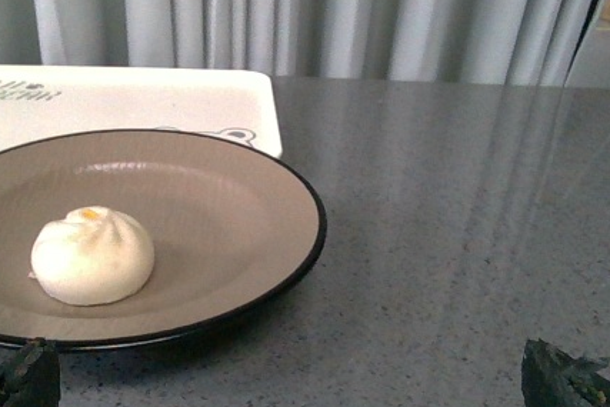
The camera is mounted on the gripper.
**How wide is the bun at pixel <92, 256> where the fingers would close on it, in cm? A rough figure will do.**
I'd say 6 cm.

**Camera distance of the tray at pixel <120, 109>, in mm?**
Close to 585 mm.

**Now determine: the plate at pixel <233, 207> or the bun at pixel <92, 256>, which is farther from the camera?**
I'd go with the plate.

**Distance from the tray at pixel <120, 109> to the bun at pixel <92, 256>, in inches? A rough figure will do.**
roughly 14 in

